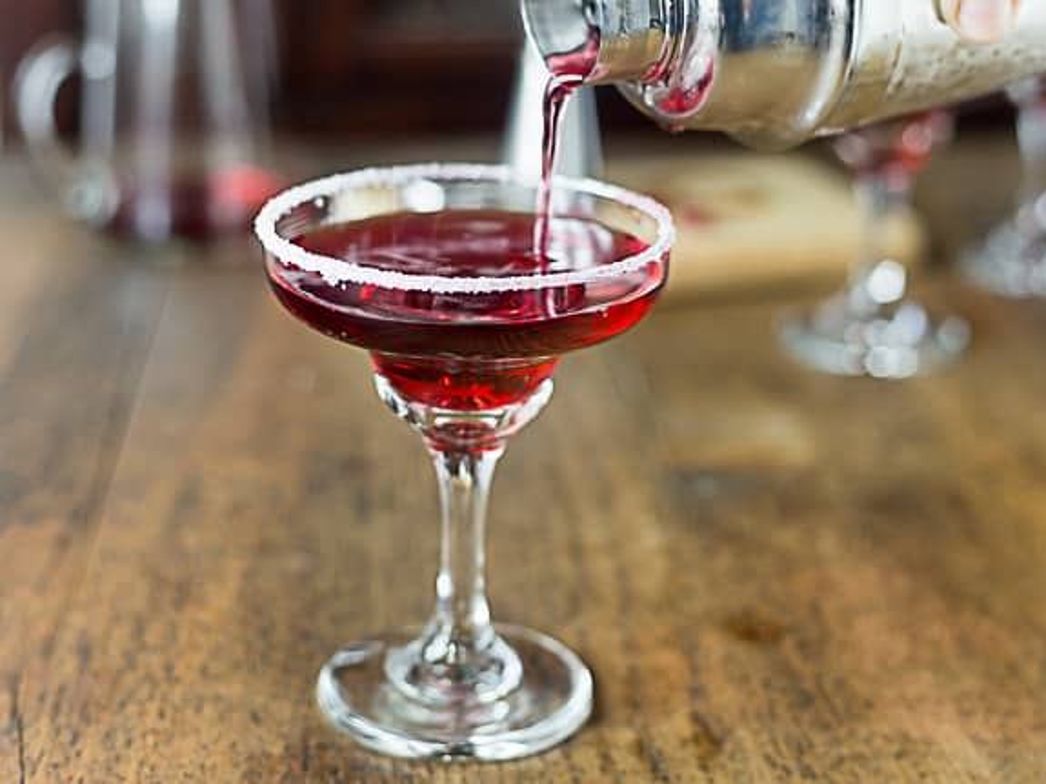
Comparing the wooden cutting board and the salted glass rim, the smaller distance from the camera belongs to the salted glass rim.
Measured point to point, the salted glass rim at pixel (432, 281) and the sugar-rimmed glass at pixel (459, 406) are 6.3 cm apart.
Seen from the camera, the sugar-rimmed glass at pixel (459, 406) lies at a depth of 81.0 cm.
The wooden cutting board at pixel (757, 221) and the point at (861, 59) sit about 43.2 cm from each other.
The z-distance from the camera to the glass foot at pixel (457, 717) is 82.8 cm.
